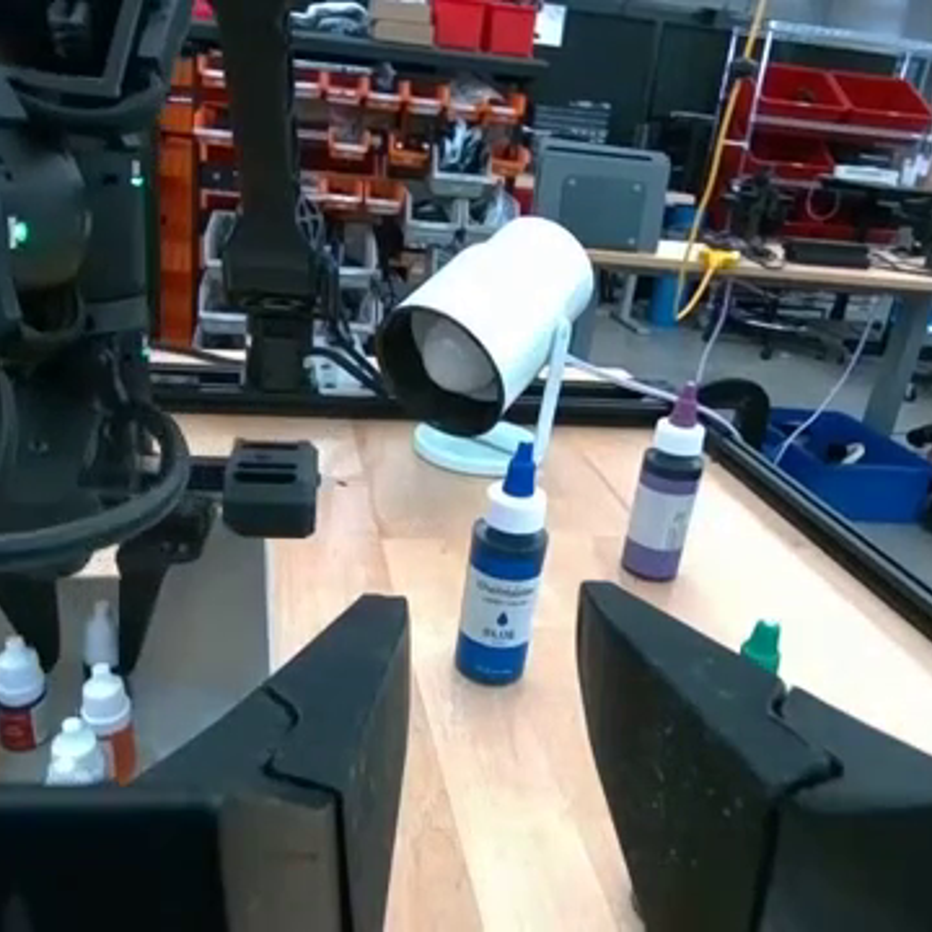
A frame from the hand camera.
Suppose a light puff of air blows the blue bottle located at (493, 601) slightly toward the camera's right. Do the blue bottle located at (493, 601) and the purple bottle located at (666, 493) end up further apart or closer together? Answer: closer together
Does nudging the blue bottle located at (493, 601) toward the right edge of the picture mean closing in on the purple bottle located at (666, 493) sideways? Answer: yes
